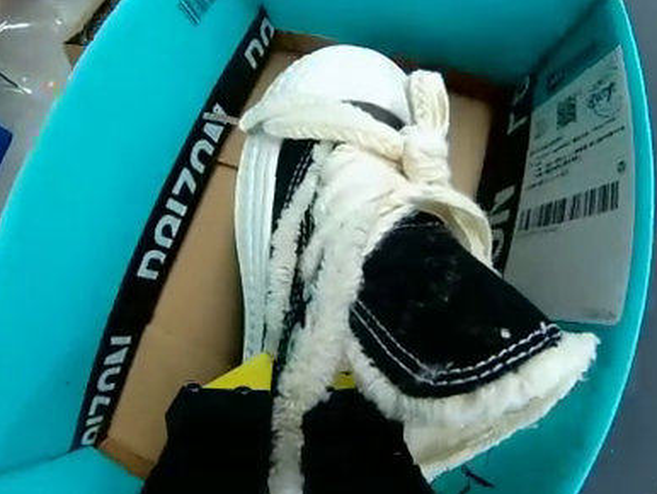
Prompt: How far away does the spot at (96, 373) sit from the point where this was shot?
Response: about 17.0 centimetres

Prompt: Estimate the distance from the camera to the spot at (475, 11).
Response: about 16.2 centimetres

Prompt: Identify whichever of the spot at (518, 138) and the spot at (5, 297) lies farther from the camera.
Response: the spot at (518, 138)

